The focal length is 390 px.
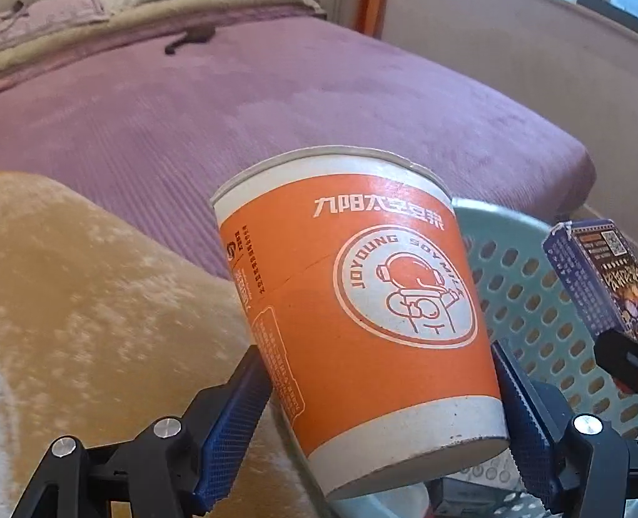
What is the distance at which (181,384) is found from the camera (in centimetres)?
14.4

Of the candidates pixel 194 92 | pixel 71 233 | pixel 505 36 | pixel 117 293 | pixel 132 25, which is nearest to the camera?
pixel 117 293

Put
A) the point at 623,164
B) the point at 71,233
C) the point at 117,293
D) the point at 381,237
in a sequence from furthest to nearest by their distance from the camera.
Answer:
the point at 623,164
the point at 71,233
the point at 117,293
the point at 381,237

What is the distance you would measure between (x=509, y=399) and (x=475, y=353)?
0.016 m

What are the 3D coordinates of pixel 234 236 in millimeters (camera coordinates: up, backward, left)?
(6, -109, 24)

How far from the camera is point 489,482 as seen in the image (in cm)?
25.9

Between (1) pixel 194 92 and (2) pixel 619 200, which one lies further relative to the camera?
(2) pixel 619 200

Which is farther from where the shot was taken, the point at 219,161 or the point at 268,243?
the point at 219,161

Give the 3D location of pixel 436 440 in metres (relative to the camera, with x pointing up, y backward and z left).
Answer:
(-0.040, -0.074, -0.024)

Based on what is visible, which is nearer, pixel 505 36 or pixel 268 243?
pixel 268 243

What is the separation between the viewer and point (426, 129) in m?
0.766

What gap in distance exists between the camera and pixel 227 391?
0.092 m

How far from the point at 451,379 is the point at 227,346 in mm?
109

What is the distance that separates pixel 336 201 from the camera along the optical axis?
10.0cm

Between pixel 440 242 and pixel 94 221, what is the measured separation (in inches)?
7.66

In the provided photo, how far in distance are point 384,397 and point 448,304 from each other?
0.029m

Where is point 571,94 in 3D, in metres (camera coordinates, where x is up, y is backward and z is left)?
(0.741, -1.321, -1.088)

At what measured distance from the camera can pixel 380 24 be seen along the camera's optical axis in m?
1.961

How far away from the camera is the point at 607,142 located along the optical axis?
4.201 feet

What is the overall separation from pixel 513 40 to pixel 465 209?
1702 mm

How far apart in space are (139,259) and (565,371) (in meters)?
0.345

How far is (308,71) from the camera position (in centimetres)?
95.5

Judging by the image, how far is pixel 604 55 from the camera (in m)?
1.120
